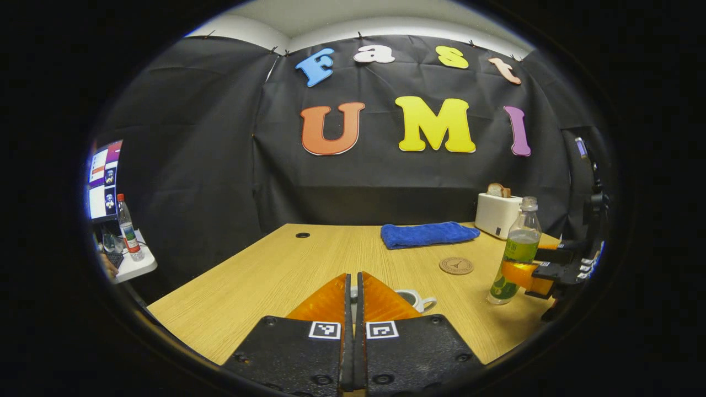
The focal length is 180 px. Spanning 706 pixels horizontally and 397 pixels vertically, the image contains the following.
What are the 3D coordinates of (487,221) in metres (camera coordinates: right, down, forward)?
(0.495, 0.080, 0.506)

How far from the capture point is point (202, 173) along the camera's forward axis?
53.1 centimetres

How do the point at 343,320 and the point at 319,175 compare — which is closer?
the point at 343,320

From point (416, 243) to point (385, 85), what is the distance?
0.781 m

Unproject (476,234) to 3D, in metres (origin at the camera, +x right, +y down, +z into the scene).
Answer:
(0.419, 0.122, 0.479)

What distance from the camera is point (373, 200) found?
28.12 inches

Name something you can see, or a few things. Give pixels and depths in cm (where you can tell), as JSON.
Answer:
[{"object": "bottle", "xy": [517, 253]}, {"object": "teapot", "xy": [411, 299]}, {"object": "coaster", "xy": [456, 265], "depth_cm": 34.3}, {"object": "toaster", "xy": [498, 214], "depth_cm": 44.2}, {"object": "blue towel", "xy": [427, 234], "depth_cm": 53.0}]

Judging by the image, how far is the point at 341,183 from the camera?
0.726 m

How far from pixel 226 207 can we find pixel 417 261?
0.786 metres

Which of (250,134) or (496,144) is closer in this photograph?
(496,144)

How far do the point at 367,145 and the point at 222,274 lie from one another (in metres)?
0.714

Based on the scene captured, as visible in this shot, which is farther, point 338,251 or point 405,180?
point 405,180

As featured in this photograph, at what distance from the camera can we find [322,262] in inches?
16.53

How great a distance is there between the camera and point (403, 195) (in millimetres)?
684

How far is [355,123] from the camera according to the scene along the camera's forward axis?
0.702 m

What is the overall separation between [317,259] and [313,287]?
0.132 metres

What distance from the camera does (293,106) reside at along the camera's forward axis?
0.745 meters

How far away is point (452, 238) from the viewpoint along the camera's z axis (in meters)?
0.483
